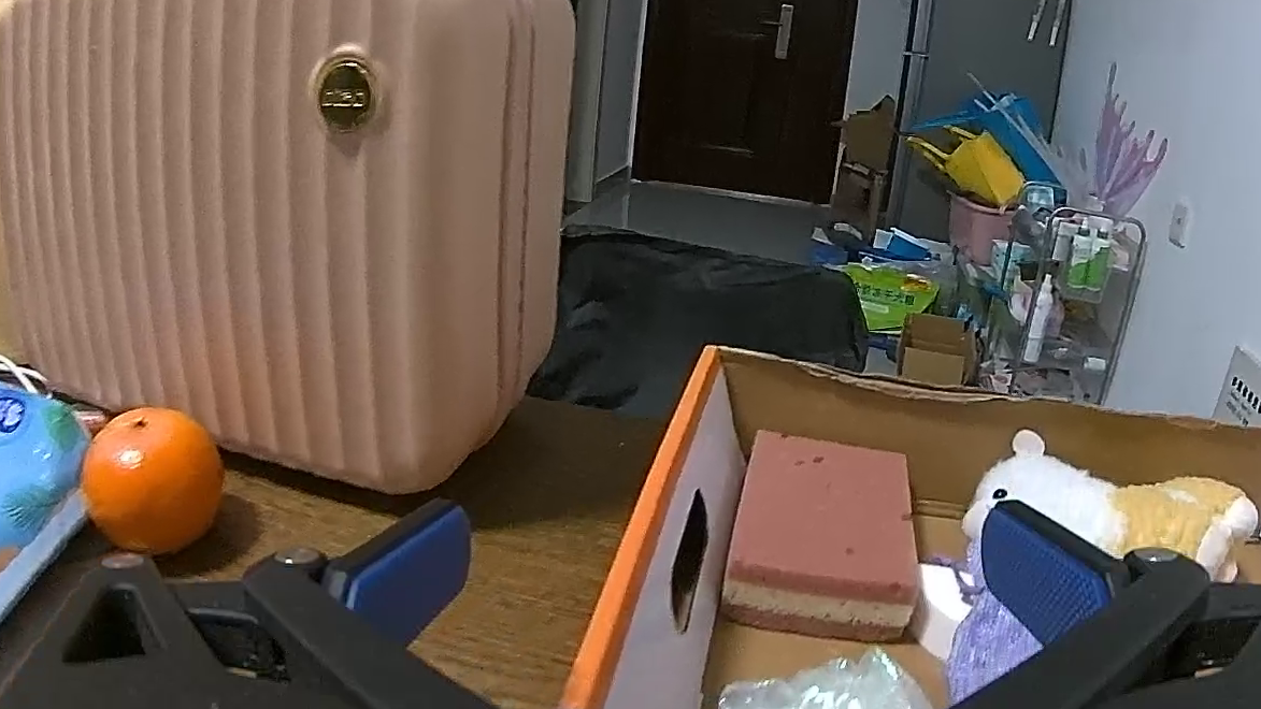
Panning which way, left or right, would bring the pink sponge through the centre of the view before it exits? Right.
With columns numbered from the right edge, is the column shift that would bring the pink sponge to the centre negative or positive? Positive.
